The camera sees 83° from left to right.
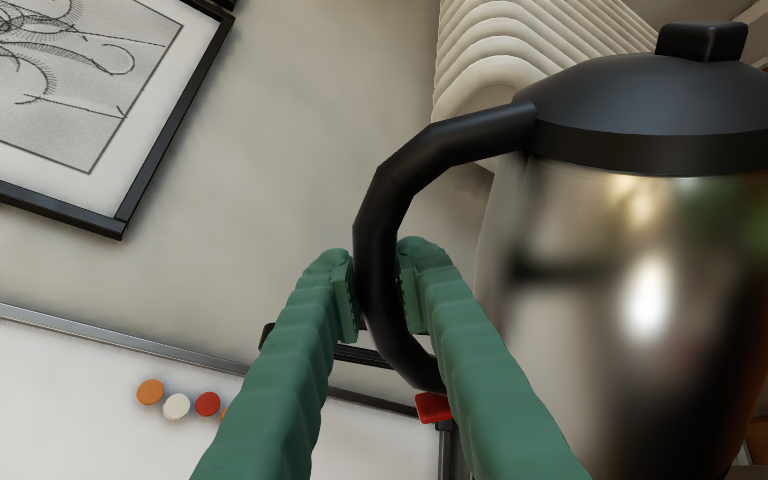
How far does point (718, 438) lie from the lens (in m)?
0.20

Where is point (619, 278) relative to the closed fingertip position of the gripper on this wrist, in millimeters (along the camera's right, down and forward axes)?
(96, -7, -62)

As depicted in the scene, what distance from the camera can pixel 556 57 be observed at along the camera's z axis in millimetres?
688

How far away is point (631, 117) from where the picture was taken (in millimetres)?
157

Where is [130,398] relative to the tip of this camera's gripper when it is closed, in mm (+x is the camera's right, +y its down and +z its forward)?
(-244, 133, 190)

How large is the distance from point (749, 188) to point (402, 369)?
172 millimetres

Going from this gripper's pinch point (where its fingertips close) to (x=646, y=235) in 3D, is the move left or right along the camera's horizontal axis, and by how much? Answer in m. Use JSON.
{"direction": "right", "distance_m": 0.102}

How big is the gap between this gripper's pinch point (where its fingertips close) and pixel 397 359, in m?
0.04

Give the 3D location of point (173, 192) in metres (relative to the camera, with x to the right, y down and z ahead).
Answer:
(-0.265, -0.060, 0.545)

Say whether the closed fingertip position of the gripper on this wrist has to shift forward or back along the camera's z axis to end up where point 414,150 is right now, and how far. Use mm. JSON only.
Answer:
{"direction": "back", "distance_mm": 51}

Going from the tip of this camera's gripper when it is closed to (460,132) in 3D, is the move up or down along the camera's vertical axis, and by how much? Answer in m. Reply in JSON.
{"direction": "up", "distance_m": 0.067}

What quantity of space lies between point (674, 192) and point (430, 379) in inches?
6.07

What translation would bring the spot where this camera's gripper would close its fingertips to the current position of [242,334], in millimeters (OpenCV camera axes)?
(-165, 90, 283)

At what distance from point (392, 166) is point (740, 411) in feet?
0.64

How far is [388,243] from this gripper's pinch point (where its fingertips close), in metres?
0.04

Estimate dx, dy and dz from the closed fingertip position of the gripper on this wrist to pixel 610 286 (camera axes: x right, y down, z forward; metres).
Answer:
(0.094, -0.004, -0.059)

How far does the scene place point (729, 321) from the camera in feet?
0.56

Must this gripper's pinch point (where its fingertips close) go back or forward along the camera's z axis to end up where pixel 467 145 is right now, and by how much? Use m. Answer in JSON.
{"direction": "back", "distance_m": 0.053}

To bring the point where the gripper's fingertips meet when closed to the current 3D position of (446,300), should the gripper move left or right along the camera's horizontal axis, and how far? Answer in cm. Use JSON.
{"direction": "right", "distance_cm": 2.7}

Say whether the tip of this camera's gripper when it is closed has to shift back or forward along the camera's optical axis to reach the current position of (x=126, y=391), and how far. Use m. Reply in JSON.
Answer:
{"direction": "forward", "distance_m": 0.191}
